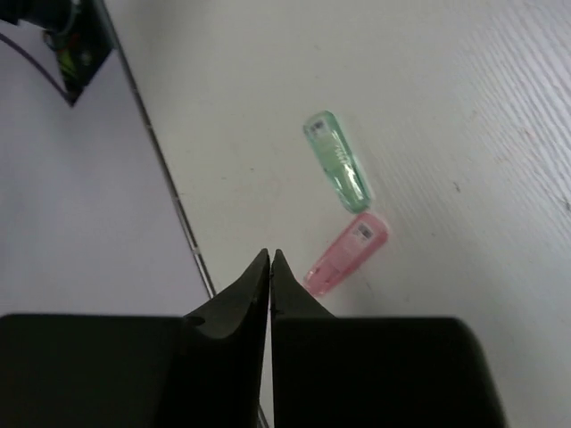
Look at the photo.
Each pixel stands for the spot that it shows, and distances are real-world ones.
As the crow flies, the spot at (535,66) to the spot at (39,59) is 25.4 in.
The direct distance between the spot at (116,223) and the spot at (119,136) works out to 4.3 in.
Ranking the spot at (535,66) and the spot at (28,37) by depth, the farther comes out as the spot at (28,37).
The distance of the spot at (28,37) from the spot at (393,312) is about 26.4 in.
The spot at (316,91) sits 11.5 in from the camera.
